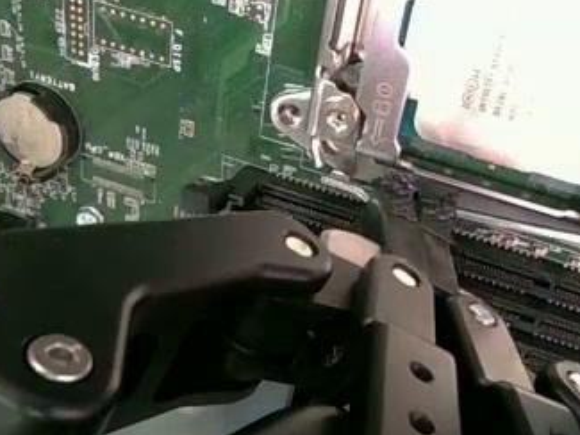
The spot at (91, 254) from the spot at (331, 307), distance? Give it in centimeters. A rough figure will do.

4 centimetres.

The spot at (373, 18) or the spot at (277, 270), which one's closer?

The spot at (277, 270).

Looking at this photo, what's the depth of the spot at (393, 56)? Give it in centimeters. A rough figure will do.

14 centimetres.

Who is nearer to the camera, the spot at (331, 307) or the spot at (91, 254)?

The spot at (91, 254).

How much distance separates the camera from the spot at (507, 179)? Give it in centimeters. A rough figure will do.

14 centimetres.

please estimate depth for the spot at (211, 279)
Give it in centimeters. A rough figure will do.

9 centimetres.

